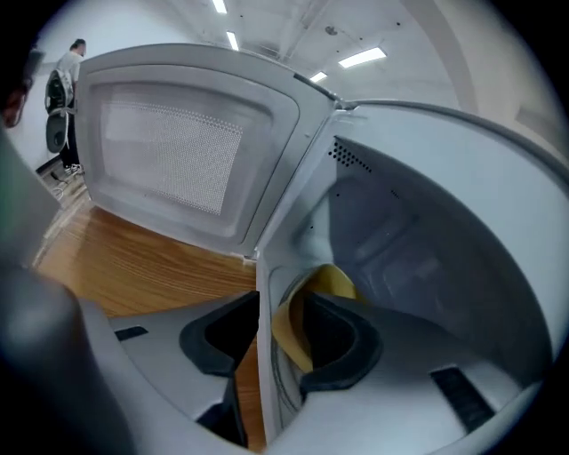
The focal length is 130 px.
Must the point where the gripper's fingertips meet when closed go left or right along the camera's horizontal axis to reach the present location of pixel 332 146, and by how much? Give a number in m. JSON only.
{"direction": "right", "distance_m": 0.052}

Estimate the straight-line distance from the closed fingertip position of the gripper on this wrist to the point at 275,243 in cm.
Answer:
9.7

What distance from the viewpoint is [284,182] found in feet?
0.46

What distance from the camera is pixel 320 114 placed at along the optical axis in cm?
9.5

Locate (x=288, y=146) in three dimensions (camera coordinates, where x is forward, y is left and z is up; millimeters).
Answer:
(116, -5, 75)

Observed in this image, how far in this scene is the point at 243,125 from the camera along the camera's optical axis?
10.4cm

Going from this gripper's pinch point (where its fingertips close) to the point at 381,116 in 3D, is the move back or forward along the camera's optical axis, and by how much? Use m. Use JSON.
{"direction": "back", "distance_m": 0.049}

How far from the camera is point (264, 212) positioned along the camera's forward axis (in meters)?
0.17

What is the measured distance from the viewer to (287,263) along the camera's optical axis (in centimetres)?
21.8

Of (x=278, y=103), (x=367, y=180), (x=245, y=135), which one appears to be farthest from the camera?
(x=367, y=180)

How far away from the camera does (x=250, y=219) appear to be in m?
0.18

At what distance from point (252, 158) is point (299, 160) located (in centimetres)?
4.6

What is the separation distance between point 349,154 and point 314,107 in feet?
0.17

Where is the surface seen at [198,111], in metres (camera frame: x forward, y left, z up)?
(0.090, 0.078, 0.106)

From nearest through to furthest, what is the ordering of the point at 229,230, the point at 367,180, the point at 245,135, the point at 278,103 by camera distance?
the point at 278,103 < the point at 245,135 < the point at 367,180 < the point at 229,230

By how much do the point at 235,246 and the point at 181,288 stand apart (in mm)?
107

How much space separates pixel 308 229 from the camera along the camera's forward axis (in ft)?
0.65

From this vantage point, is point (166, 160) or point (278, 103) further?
point (166, 160)

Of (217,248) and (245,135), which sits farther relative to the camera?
(217,248)

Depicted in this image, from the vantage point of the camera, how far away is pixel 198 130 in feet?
0.34

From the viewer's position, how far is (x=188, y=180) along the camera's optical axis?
0.14m

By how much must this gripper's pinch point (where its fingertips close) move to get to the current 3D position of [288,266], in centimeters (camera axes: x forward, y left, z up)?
(10.9, -1.6, -1.4)

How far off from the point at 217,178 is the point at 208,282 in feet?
0.52

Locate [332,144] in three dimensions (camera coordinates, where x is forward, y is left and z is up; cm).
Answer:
(10.8, -4.5, 7.4)

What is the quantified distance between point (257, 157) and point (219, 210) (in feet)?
0.28

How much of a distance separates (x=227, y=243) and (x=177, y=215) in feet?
0.28
